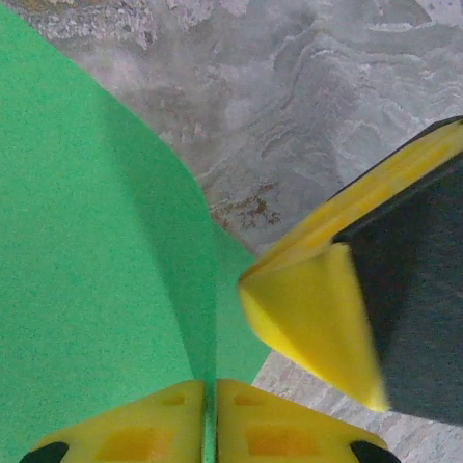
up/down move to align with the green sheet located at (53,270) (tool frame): Up: 1.8 centimetres
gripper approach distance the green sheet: 2.9 centimetres
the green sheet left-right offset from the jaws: Left: 4.3 centimetres
